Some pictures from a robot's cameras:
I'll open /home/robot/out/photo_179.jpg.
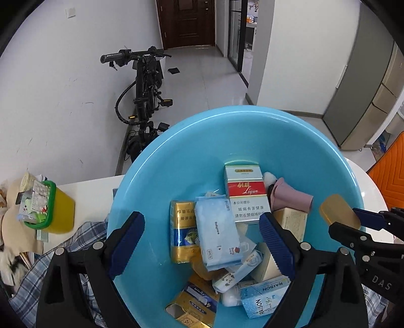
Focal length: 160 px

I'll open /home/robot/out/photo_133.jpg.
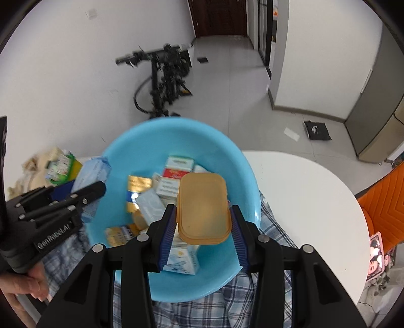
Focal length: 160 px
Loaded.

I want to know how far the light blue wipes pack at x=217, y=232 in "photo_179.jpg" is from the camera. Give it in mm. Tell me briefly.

About 157 mm from the camera.

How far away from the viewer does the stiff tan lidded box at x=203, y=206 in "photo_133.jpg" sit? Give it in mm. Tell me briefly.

The camera is 116 mm from the stiff tan lidded box at x=203, y=206 in "photo_133.jpg".

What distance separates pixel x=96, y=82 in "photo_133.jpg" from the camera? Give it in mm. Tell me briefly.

The depth is 724 mm.

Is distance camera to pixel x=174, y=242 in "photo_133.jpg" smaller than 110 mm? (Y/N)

N

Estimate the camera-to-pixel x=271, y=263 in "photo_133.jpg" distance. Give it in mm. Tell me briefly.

About 55 mm from the camera.

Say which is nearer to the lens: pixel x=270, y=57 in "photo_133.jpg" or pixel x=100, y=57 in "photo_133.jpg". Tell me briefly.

Pixel x=100, y=57 in "photo_133.jpg" is nearer.

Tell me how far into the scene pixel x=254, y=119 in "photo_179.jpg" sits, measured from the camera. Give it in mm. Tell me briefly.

The camera is 170 mm from pixel x=254, y=119 in "photo_179.jpg".

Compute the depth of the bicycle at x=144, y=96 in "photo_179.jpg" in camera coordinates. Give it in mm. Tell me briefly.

The depth is 730 mm.

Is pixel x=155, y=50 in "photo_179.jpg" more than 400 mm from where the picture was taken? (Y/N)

Y

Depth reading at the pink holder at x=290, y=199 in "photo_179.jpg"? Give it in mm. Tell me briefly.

Its depth is about 182 mm.

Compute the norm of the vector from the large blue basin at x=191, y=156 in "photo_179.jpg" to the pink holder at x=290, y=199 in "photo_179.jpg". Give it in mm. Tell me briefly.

My estimate is 142 mm.

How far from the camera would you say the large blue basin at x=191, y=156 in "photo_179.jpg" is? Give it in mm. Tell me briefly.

That's 183 mm.

